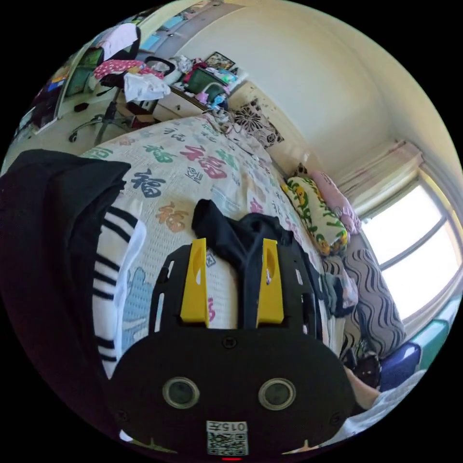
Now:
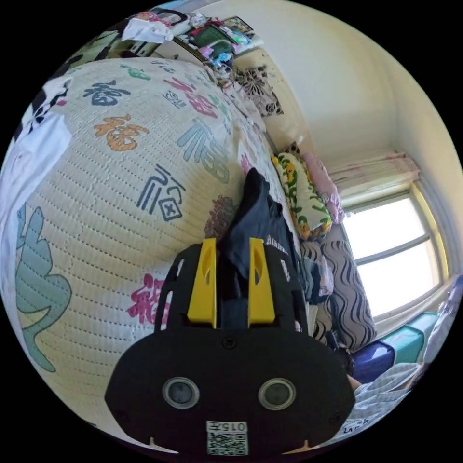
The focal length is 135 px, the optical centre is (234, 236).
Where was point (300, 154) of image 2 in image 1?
[308, 173]
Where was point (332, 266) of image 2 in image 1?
[355, 277]
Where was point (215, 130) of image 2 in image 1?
[227, 189]
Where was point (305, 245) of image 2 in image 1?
[327, 261]
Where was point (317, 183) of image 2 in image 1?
[328, 199]
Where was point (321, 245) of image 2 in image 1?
[343, 258]
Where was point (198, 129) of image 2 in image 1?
[216, 197]
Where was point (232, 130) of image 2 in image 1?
[240, 180]
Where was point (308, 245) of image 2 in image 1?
[330, 260]
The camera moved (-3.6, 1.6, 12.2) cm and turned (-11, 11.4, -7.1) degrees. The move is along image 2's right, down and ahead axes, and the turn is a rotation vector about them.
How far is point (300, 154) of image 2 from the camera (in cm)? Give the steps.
Match in image 1: (308, 173)
Lens distortion: too large to triangulate
Depth by eye ≈ 134.0 cm
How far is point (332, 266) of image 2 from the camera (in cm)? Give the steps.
Match in image 1: (355, 277)
Lens distortion: too large to triangulate
Depth by eye ≈ 95.7 cm
